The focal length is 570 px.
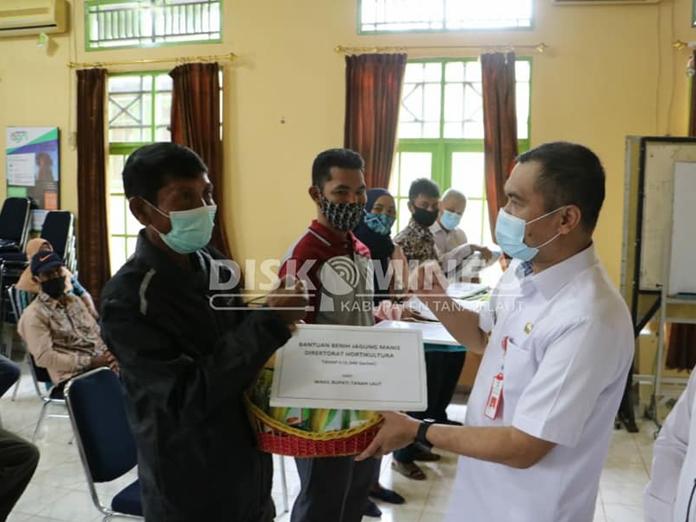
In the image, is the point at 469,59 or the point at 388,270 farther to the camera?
the point at 469,59

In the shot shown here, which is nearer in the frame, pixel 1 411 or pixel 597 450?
pixel 597 450

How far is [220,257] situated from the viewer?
168 centimetres

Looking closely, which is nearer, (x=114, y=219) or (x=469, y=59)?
(x=469, y=59)

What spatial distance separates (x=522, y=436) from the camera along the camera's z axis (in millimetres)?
1093

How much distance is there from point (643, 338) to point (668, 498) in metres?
4.13

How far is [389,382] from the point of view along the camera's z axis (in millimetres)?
1274

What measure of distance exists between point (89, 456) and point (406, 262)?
2.03 metres

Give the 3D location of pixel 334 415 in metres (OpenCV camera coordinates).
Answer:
(-0.03, 0.34, 1.24)

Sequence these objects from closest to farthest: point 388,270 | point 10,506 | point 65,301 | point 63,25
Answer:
point 10,506 < point 388,270 < point 65,301 < point 63,25

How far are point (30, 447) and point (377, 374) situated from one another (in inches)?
80.9

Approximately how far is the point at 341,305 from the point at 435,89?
4.10 m

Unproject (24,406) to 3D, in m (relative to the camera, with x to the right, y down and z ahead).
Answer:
(-2.44, 1.10, 4.40)

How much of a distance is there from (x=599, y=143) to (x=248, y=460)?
192 inches

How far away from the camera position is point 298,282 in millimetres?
1247

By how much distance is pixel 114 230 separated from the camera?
6.69 meters

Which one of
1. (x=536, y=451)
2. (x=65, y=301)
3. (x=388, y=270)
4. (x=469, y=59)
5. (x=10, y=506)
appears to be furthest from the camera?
(x=469, y=59)

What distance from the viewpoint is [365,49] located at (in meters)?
5.59

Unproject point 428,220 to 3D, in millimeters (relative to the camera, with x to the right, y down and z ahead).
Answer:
(538, -267, 3803)

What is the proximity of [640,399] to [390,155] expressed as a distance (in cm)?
307

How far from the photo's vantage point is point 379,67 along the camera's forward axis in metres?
5.53

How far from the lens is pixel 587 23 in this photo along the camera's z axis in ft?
16.8

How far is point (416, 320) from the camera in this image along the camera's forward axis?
2.93 metres
